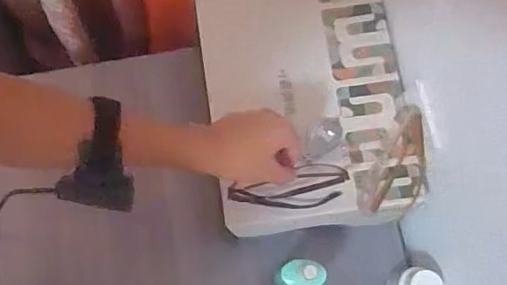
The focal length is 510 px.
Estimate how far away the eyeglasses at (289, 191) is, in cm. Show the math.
Edge pixels: (231, 201), (345, 169)
Actual size ~ 12.8 cm
Size in the image = sqrt((345 - 231)**2 + (201 - 169)**2) = 118 px
Depth = focal length * actual size / size in the image = 510 * 12.8 / 118 = 55.3 cm
